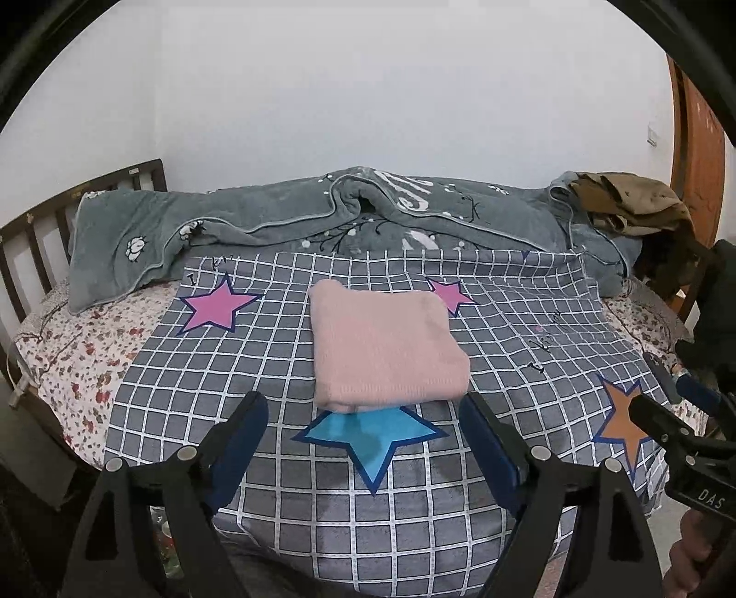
Query: With the surface at 332,544 as zero, what's the depth of the surface at 410,352?
Result: ~5.1 inches
Query: Estimate depth: the surface at 243,129.
Result: ~31.7 inches
Query: Depth to the surface at 343,531, please.
Result: ~9.2 inches
